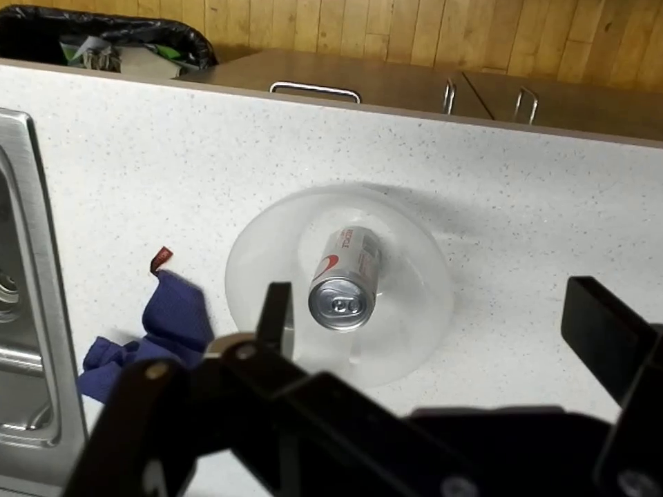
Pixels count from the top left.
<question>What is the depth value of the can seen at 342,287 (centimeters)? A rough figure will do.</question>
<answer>42 cm</answer>
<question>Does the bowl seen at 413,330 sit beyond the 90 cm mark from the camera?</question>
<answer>no</answer>
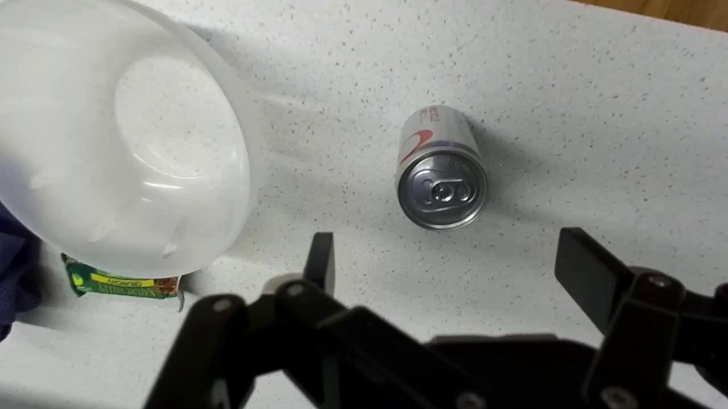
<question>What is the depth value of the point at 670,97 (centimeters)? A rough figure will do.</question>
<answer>30 cm</answer>
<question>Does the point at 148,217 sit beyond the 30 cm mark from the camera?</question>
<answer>yes</answer>
